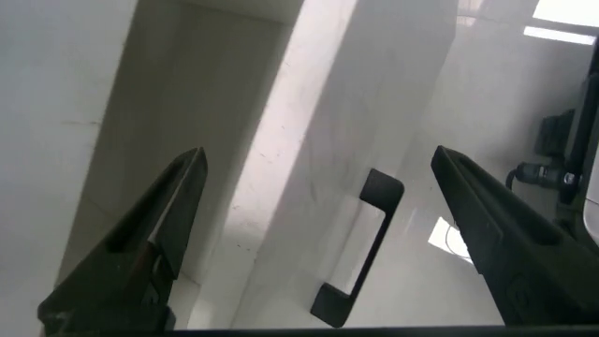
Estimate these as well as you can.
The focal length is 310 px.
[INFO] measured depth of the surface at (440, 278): 612 millimeters
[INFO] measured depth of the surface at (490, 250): 88 millimeters
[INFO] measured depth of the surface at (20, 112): 119 millimeters
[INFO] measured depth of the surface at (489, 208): 91 millimeters
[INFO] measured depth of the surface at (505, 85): 602 millimeters
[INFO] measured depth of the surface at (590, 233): 293 millimeters
